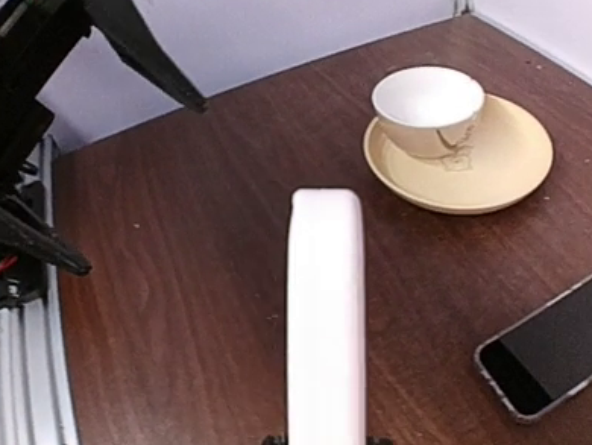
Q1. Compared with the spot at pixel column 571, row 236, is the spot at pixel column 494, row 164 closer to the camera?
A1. nope

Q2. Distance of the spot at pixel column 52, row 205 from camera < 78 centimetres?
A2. yep

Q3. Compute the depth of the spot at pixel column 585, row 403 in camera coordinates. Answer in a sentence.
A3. The distance from the camera to the spot at pixel column 585, row 403 is 32.7 centimetres.

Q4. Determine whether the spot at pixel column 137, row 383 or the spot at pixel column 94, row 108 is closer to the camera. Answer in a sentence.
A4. Of the spot at pixel column 137, row 383 and the spot at pixel column 94, row 108, the one in front from the camera's view is the spot at pixel column 137, row 383.

